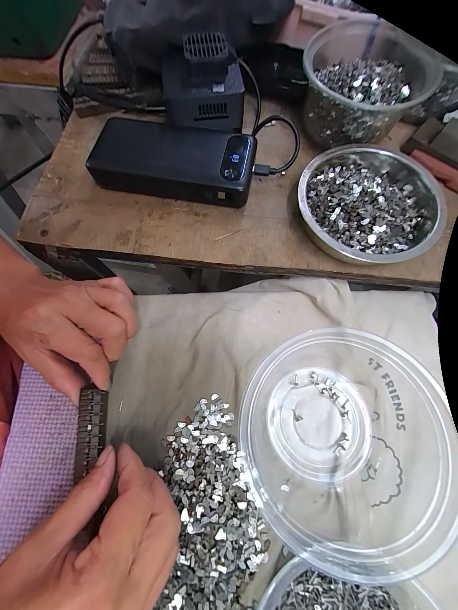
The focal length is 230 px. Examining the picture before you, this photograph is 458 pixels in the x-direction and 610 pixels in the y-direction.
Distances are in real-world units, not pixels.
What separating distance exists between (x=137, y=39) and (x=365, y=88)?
0.223 m

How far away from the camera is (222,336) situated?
21.3cm

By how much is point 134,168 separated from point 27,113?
0.403 metres

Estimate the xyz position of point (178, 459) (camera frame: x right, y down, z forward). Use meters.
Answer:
(-0.040, 0.123, 0.181)

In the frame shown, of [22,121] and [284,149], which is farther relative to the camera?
[22,121]

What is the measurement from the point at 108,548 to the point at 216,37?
0.393 m

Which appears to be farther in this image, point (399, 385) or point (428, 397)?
point (399, 385)

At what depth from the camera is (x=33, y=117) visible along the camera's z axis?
1.362 ft

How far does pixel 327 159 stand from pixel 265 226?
8.4 cm

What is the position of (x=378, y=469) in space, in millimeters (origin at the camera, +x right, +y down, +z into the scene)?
(126, 139, 191)

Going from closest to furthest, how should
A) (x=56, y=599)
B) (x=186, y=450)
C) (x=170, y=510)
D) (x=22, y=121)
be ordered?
(x=56, y=599) → (x=170, y=510) → (x=186, y=450) → (x=22, y=121)

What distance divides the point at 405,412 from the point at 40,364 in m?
0.312

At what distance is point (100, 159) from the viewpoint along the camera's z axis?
0.215 m

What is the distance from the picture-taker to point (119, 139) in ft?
0.705

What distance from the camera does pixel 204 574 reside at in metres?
0.152

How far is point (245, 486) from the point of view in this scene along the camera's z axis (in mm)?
176

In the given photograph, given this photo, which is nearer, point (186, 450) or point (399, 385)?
point (186, 450)

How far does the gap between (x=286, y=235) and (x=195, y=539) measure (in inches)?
9.80

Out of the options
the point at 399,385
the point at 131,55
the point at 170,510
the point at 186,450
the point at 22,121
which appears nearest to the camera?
the point at 170,510

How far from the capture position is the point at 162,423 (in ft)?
0.631

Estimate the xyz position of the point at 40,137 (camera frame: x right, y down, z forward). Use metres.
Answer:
(-0.661, -0.589, 0.797)

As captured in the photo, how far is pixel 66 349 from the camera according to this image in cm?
16.1

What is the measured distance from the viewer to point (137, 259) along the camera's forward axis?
222 millimetres
